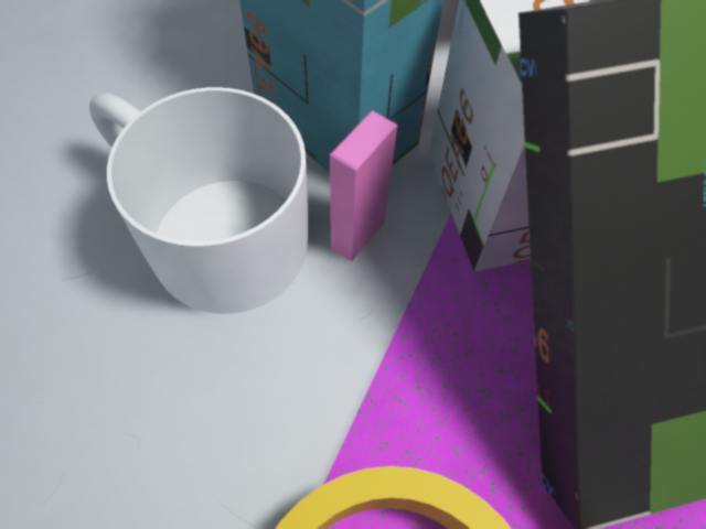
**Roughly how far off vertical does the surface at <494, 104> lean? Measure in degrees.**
0

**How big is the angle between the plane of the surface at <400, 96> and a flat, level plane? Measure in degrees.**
90

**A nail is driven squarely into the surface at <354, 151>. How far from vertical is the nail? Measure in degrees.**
0

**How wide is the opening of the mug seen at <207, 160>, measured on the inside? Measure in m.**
0.070

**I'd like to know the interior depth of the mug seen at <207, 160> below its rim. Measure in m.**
0.059

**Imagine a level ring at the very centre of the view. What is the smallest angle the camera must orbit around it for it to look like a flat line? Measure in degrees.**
61

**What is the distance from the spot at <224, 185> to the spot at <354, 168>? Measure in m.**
0.098

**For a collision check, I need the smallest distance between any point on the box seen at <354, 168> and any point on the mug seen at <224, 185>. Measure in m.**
0.009

